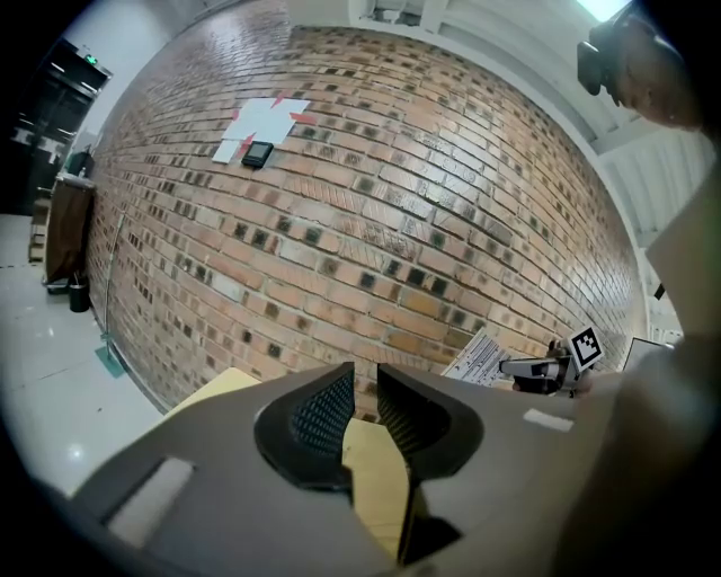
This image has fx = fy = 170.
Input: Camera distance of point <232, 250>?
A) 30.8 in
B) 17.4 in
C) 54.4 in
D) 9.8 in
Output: B
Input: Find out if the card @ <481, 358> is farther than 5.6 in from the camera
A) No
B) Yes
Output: B
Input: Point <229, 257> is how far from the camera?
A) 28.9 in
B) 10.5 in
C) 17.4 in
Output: C
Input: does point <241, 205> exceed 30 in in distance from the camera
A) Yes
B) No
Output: B
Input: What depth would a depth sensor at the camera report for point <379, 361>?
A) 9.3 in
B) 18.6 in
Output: B
